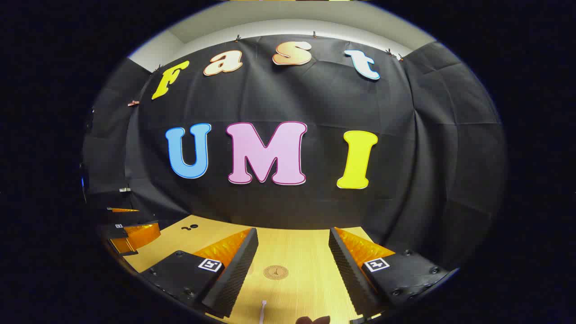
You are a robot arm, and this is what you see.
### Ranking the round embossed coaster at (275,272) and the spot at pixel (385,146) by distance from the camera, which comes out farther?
spot at pixel (385,146)

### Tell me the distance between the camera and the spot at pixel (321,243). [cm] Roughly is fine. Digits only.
58

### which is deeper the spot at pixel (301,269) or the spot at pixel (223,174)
spot at pixel (223,174)

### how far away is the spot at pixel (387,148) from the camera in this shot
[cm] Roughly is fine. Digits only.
60

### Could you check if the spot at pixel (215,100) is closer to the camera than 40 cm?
Nope

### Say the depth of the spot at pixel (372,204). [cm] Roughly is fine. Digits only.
66

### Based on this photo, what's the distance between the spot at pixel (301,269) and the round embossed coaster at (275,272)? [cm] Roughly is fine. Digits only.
9

